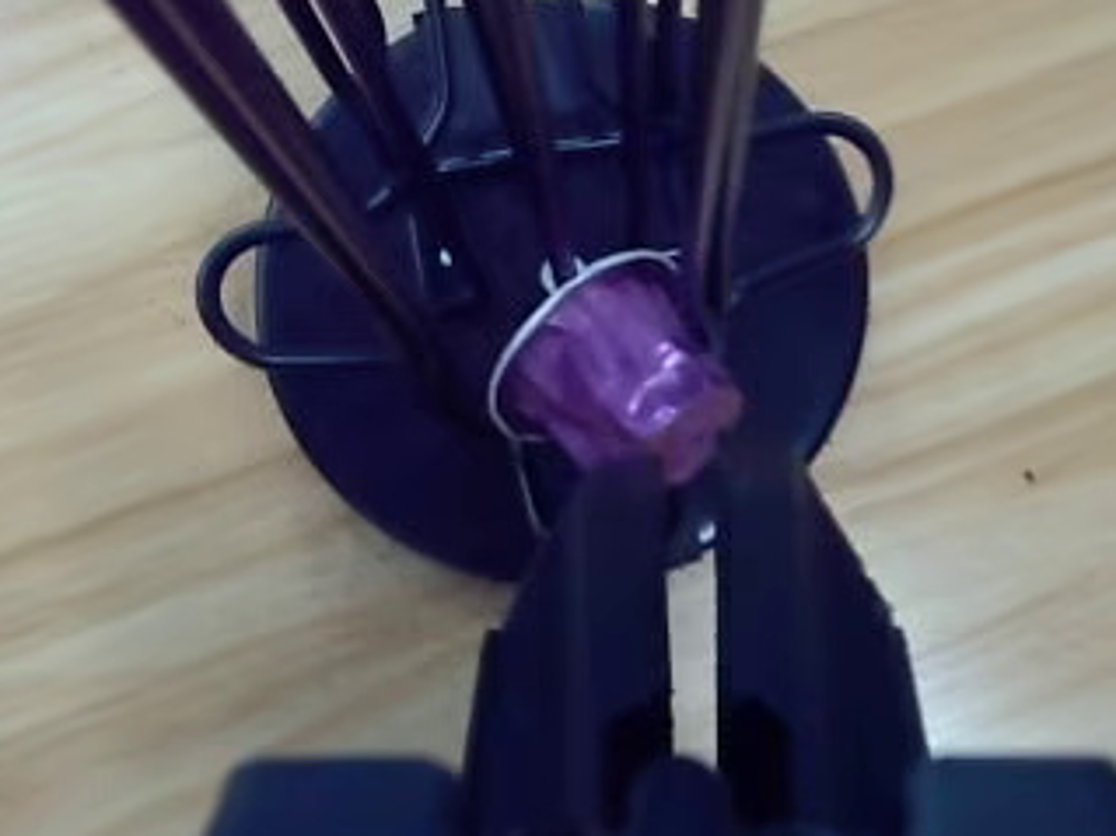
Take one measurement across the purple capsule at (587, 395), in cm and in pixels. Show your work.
Real size ≈ 3.0 cm
Opposite edges: (520, 426), (701, 343)
Apparent size = sqrt((701 - 520)^2 + (426 - 343)^2) = 199 px
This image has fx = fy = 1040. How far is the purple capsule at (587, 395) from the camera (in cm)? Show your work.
Distance = focal length * real size / apparent size = 1040 * 3.0 / 199 = 15.7 cm
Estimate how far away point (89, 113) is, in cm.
19.8
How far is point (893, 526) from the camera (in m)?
0.192
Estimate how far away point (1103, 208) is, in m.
0.201
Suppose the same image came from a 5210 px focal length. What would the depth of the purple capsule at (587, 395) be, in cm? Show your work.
Distance = focal length * real size / apparent size = 5210 * 3.0 / 199 = 78.5 cm
